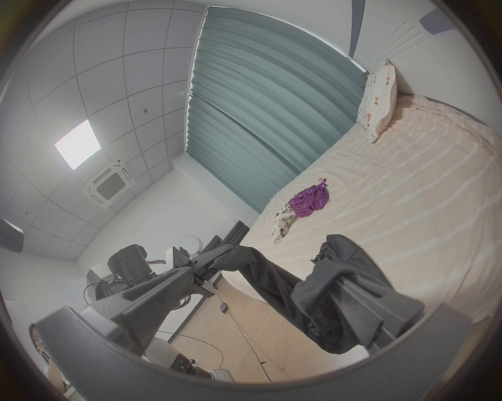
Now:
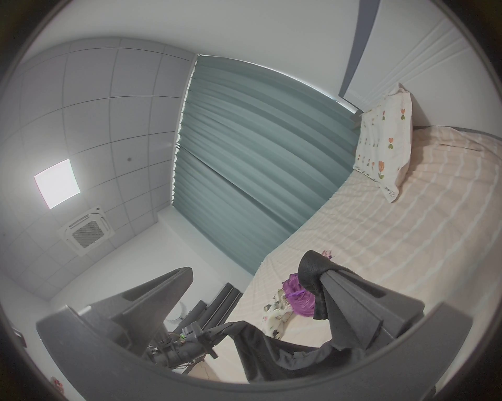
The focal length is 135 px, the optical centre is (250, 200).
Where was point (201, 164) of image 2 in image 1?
[216, 109]
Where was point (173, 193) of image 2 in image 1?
[187, 140]
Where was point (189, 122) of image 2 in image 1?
[202, 70]
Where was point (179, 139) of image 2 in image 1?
[192, 87]
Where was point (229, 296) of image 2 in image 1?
[240, 232]
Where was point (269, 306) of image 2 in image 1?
[278, 214]
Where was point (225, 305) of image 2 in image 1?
[236, 239]
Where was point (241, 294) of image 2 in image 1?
[250, 231]
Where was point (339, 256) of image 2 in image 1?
[331, 180]
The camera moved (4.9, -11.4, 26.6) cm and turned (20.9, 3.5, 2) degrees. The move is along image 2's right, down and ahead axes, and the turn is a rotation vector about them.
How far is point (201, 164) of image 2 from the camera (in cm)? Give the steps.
Match in image 1: (216, 109)
Lens distortion: too large to triangulate
Estimated depth ≈ 218.8 cm
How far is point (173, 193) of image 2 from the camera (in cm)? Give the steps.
Match in image 1: (187, 140)
Lens distortion: too large to triangulate
Estimated depth ≈ 305.3 cm
